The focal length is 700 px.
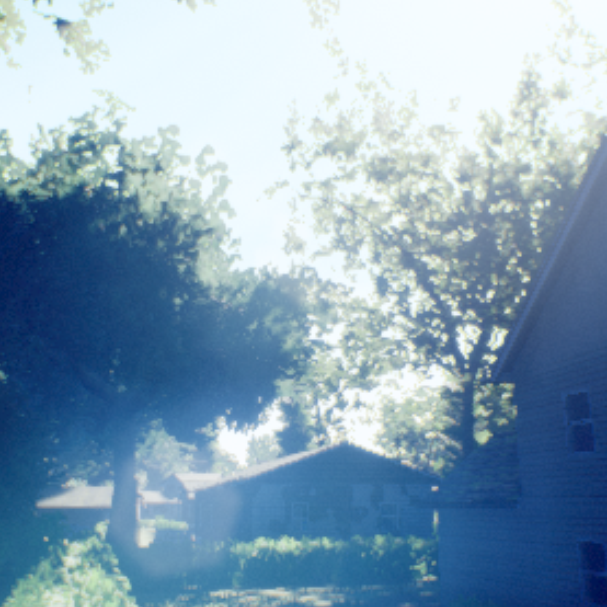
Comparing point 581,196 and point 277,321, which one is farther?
point 277,321

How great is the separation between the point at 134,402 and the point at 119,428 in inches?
125

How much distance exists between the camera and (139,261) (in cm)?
3584

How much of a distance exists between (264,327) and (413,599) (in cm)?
1721

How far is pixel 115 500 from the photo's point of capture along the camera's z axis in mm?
42962

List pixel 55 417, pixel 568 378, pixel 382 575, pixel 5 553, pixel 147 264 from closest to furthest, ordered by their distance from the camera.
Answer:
1. pixel 568 378
2. pixel 5 553
3. pixel 382 575
4. pixel 147 264
5. pixel 55 417

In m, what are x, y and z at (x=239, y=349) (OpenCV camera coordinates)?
(-3.81, 2.80, 40.37)

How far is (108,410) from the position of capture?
43977 mm

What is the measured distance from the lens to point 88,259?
3668 cm

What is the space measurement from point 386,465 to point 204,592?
1434 cm

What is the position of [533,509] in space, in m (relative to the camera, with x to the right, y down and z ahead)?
(6.01, 5.51, 18.58)

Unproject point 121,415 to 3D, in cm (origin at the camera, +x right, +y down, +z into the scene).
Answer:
(-1173, 725, 4362)

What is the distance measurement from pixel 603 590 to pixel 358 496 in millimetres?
21464

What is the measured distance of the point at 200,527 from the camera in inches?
2010

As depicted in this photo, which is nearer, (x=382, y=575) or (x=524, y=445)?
(x=524, y=445)

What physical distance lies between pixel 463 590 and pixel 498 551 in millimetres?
2519

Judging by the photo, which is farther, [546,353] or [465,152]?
[465,152]

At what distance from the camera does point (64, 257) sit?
125 feet

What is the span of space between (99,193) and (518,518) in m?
27.8

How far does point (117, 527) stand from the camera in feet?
139

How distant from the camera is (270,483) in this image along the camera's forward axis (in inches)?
1417

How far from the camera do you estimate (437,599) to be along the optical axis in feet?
81.2

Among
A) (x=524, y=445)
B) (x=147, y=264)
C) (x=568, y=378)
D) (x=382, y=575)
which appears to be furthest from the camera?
(x=147, y=264)
